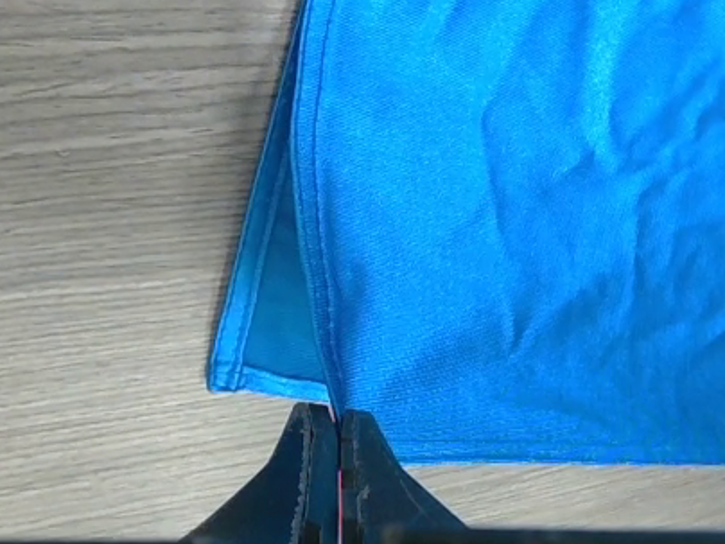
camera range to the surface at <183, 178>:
0.17 m
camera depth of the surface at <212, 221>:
0.18 m
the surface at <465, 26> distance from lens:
0.17 m
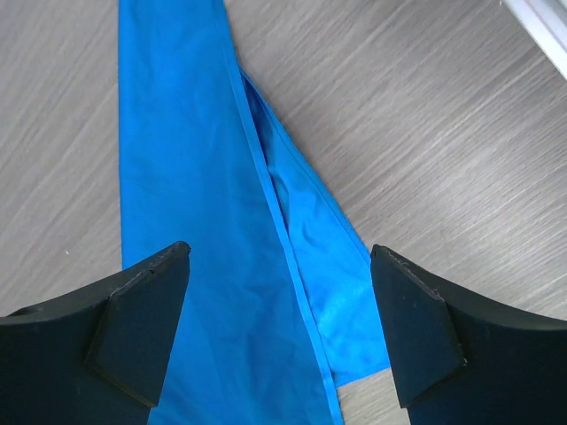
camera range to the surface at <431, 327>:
0.09 m
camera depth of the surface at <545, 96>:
0.23 m
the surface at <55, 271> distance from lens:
0.37 m
